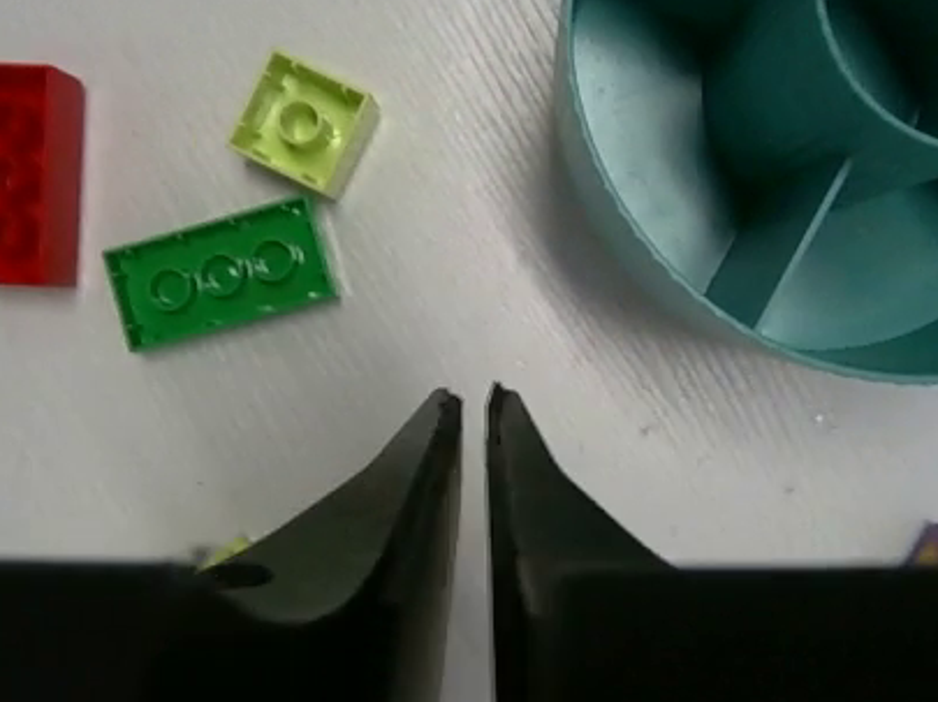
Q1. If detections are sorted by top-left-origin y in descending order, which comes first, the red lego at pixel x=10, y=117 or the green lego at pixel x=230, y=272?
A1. the green lego

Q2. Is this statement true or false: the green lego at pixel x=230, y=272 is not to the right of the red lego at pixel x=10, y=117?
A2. false

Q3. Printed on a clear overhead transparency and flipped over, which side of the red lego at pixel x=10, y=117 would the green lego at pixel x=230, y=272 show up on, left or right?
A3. left

